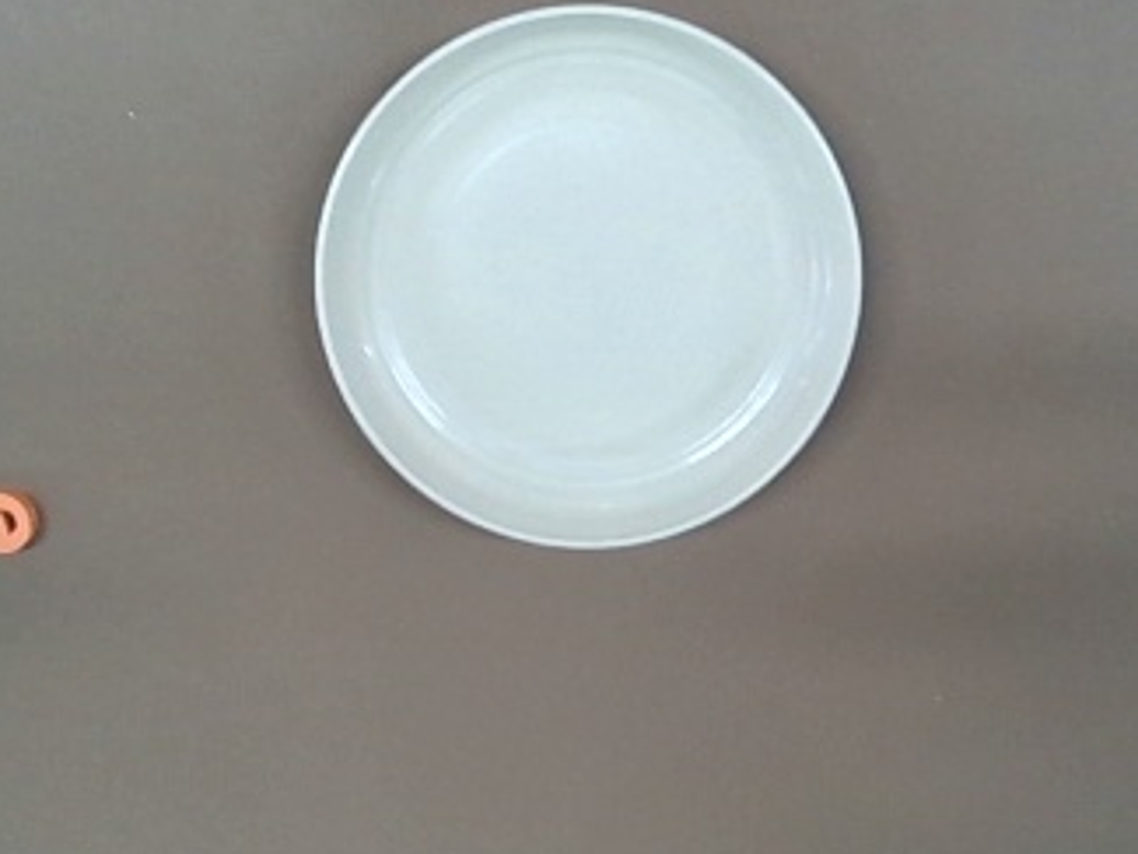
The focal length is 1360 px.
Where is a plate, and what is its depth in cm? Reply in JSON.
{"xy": [590, 236], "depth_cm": 50.8}
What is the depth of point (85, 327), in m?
0.520
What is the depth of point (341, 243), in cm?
49.3
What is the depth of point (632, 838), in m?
0.580
